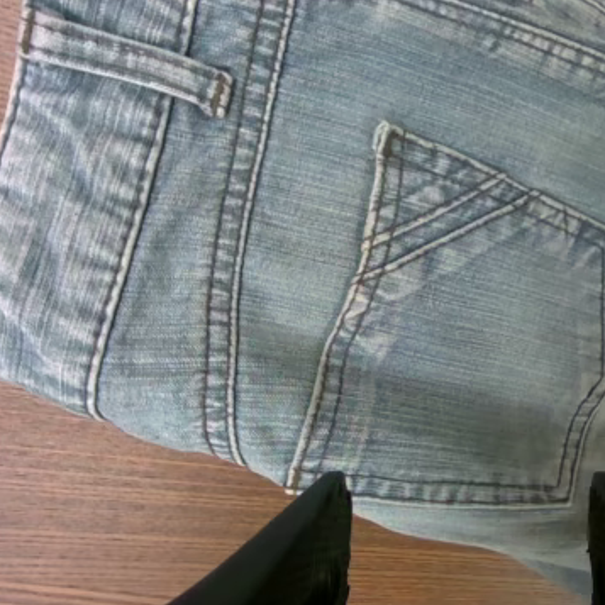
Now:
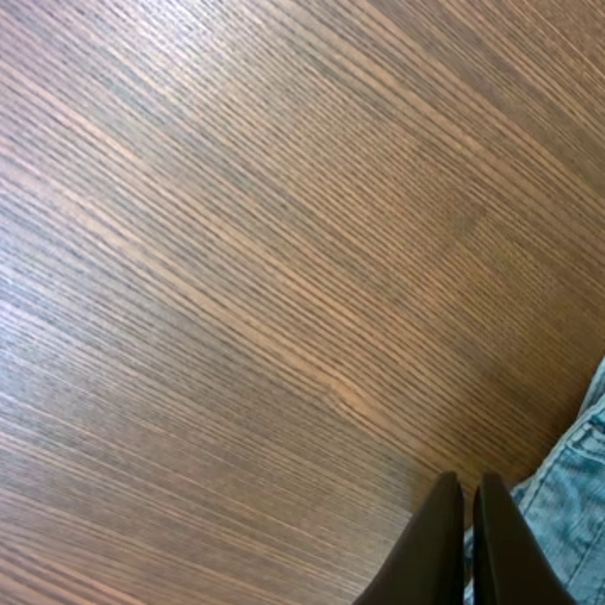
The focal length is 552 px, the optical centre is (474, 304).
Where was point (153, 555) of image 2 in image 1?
[68, 541]
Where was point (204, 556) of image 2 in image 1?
[120, 526]
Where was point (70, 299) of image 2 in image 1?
out of view
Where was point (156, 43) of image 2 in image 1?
out of view
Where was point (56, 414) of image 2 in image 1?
out of view
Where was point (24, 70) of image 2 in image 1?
out of view
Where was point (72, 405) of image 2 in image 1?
out of view
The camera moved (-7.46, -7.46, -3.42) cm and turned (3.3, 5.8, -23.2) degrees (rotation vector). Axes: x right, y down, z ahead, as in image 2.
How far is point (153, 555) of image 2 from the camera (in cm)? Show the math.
In image 1: (68, 541)
Lens distortion: too large to triangulate
Estimated depth: about 22.9 cm
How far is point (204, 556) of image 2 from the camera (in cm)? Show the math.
In image 1: (120, 526)
Lens distortion: small
Without the rotation = (120, 526) rotated by (-3.3, -5.8, 23.2) degrees = (-45, 396)
Shift in x = -45 - 204 = -249 px
Pixels from centre = -45 - 474 = -519 px
Depth = (focal length * move right - pixels from centre * move ahead) / shift = (552 * (-7.46) - (-519) * (-3.42)) / (-249) = (-4117.92 - 1774.98) / (-249) = -5892.9 / (-249) = 23.7 cm
